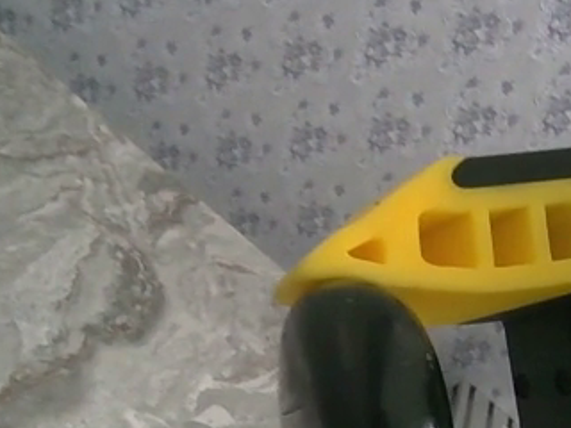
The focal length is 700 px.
1. What is the distance between the camera and the point at 33,6?
1: 804 mm 2: 1541 mm
1
2. camera to the point at 361,59 distance pls
1: 708 mm 2: 1545 mm 3: 324 mm
1
3. Camera-to-point at 300,27 range?
1: 1647 mm 2: 2497 mm 3: 1086 mm 4: 716 mm
4
4. Distance of the point at 124,98 from the lens?
1: 1541 mm 2: 222 mm 3: 424 mm 4: 808 mm
4
5. Is the point at 77,84 located more distant from the camera compared to the point at 45,350?
1: No 2: Yes
2
6. Depth of the point at 84,93 from the viewer?
1: 4438 mm 2: 2531 mm 3: 1443 mm 4: 823 mm
4
